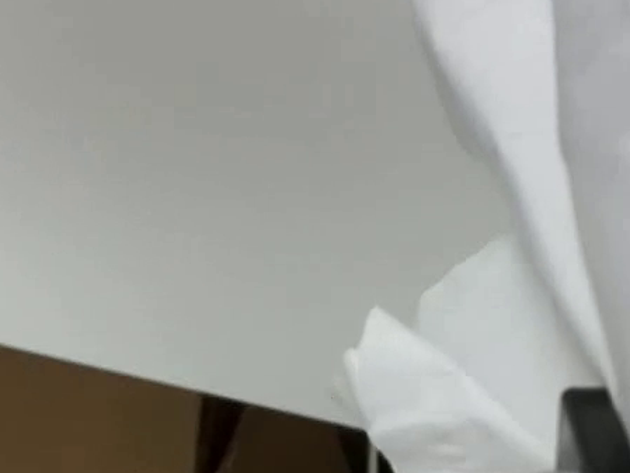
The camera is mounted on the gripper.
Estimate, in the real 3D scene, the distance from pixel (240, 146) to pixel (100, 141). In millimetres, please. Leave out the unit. 61
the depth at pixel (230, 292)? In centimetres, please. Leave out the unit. 52.2
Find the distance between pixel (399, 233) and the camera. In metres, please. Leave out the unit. 0.495
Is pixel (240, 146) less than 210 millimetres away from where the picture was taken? no
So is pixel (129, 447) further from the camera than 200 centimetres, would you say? no
